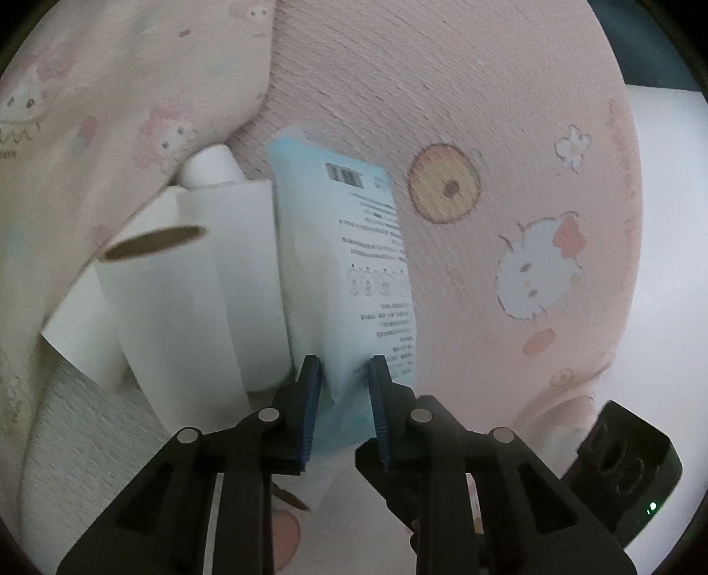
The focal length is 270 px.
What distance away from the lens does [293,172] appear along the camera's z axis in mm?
122

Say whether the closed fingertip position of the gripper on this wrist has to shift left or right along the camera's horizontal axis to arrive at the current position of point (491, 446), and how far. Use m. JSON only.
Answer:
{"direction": "right", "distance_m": 0.044}

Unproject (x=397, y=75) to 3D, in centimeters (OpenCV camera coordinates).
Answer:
(3.3, -15.2, 14.1)

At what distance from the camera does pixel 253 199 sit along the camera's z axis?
0.11 metres

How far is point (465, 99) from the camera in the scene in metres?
0.15

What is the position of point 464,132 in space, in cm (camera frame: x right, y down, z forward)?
(8.7, -12.4, 16.8)

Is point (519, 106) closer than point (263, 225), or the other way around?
point (263, 225)

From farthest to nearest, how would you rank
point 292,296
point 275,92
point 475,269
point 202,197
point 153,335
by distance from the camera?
point 475,269
point 275,92
point 292,296
point 202,197
point 153,335

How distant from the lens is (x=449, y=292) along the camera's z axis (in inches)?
10.67

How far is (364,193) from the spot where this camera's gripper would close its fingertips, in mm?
91

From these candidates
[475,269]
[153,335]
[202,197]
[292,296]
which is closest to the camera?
[153,335]

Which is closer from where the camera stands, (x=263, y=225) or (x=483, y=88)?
(x=263, y=225)

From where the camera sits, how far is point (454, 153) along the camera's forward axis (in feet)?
0.59

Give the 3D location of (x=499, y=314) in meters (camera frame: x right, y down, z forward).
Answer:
(0.194, 0.026, 0.316)

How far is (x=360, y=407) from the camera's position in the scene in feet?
0.39

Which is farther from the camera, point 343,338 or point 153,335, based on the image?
point 343,338

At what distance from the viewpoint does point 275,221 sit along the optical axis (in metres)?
0.12

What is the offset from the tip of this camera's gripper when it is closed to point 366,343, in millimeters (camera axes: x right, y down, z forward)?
(8, -12, -7)

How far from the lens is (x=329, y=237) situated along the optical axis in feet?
0.40

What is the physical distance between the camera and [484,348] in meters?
0.35

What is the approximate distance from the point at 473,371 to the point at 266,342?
34.3cm

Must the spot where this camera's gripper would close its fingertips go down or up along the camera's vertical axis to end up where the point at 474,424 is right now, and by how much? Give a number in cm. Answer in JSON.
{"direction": "down", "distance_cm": 19.1}

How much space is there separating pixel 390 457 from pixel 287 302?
84 mm

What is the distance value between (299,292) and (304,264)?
1.3 cm

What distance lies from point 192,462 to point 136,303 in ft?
0.15

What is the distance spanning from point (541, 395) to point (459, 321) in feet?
1.31

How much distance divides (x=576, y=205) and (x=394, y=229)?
0.24m
